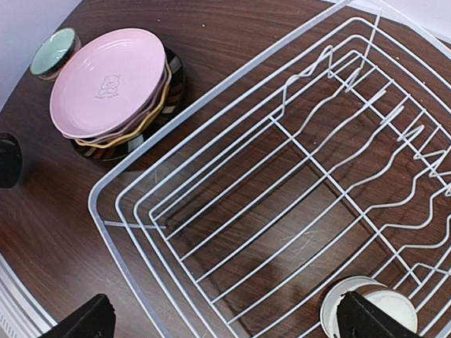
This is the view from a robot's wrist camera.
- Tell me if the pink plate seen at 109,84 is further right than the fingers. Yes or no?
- No
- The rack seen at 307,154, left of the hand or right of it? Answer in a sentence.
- Relative to my fingers, the rack seen at 307,154 is on my right.
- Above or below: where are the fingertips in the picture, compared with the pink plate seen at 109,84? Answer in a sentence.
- The fingertips appear below the pink plate seen at 109,84 in the picture.
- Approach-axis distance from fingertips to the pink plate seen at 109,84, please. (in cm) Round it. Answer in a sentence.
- Ignoring sideways offset, the pink plate seen at 109,84 is ahead of the fingertips along the gripper's axis by 33cm.
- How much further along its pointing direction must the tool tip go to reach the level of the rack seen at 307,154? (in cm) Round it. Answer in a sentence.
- The along-axis distance from the fingertips to the rack seen at 307,154 works out to 24cm.
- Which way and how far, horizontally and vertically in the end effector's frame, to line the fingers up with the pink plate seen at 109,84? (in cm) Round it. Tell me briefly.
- It's 17cm to the left and 6cm up.
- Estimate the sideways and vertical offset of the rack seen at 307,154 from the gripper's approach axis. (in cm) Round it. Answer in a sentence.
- It's 10cm to the right and 2cm down in the gripper's frame.
